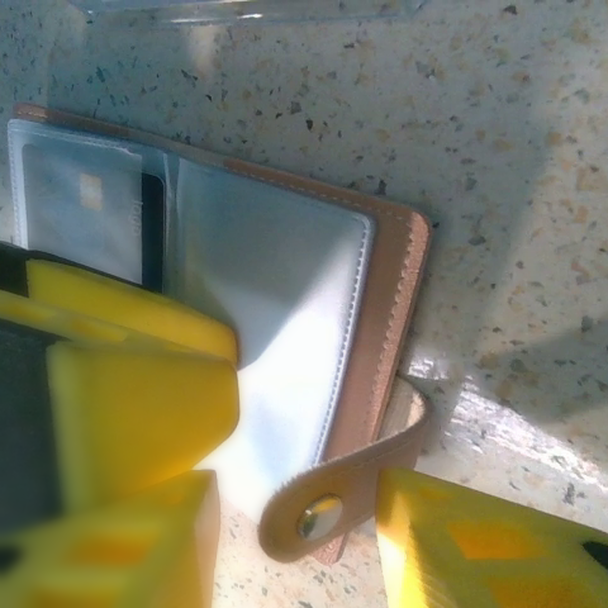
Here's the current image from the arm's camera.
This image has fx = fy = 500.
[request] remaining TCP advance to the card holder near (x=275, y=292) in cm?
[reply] I'd say 5.3 cm.
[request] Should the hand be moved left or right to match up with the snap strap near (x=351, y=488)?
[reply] Easy: right.
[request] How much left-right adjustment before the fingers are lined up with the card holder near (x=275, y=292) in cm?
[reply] About 0.5 cm to the left.
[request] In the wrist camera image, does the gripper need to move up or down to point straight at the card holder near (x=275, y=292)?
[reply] Up from the camera's view.
